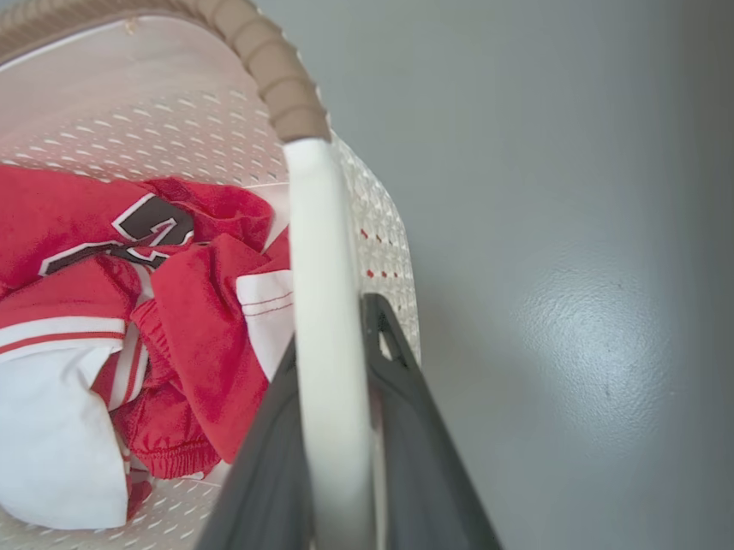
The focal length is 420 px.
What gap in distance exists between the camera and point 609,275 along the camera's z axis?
0.203 m

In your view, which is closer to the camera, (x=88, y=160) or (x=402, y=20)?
(x=88, y=160)

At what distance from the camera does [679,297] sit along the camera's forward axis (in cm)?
19.3

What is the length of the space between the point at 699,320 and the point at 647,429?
0.053 metres

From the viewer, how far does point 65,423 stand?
192 mm

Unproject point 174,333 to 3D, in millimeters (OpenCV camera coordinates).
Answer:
(-87, 26, 182)

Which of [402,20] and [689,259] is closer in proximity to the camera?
[689,259]

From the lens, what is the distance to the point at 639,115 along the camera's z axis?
20.3 centimetres

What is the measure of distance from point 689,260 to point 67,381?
0.292 meters

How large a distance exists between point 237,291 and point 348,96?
14.3 centimetres

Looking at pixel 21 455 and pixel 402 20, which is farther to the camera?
pixel 402 20

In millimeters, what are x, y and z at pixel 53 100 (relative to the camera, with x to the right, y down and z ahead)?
(-121, -68, 149)

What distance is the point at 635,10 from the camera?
8.14 inches

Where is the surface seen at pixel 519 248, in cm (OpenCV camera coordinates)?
(7.6, -1.3, 21.6)

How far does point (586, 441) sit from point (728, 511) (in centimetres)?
5.9

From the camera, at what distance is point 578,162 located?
0.210 m

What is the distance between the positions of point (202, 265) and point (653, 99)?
0.735 ft

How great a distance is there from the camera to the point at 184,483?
0.226 m

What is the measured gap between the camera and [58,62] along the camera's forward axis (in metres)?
0.128

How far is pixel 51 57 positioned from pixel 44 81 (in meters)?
0.018

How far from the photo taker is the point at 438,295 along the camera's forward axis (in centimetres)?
22.6
